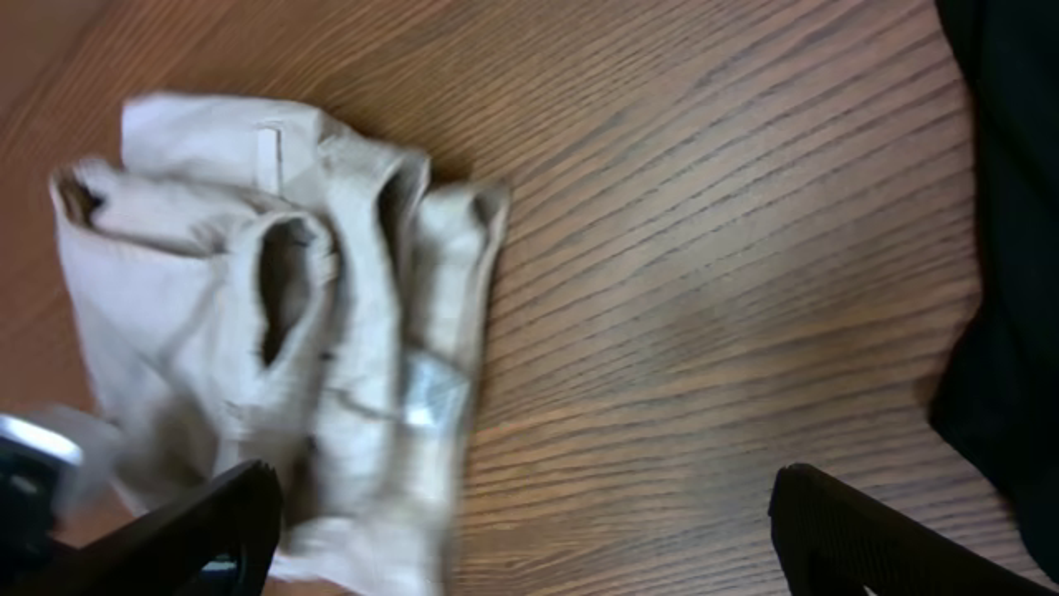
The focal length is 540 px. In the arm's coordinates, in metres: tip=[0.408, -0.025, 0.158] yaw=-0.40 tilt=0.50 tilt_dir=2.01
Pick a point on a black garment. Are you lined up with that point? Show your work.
Black garment: at (995, 411)
Spot straight below the gripper: (662, 337)
Offset right in the image: about 0.120 m
Offset up in the image: about -0.015 m
Image right, in the arm's axes = (cos(yaw), sin(yaw)) = (cos(-0.40), sin(-0.40)) = (0.921, -0.389)
Image up, in the arm's axes = (-sin(yaw), cos(yaw)) = (0.389, 0.921)
Move = offset right * image right + offset up * image up = 0.120 * (0.921, -0.389) + (-0.015) * (0.389, 0.921) = (0.105, -0.060) m
Target = tip + move = (0.408, -0.025) + (0.105, -0.060) = (0.513, -0.085) m
Distance to move = sqrt(0.105^2 + (-0.060)^2) = 0.121 m
Lined up (within 0.02 m)? 0.121 >= 0.02, so no
